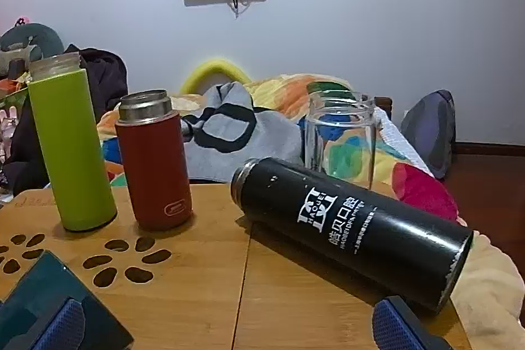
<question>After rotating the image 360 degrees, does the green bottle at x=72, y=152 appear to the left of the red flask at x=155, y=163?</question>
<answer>yes</answer>
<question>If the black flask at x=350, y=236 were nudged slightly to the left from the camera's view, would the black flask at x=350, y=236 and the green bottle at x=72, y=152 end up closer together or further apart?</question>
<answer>closer together</answer>
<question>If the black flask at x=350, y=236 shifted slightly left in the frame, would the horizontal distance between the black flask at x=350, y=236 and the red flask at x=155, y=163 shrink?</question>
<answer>yes</answer>
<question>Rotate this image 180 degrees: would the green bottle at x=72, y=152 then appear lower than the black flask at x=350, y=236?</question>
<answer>yes</answer>
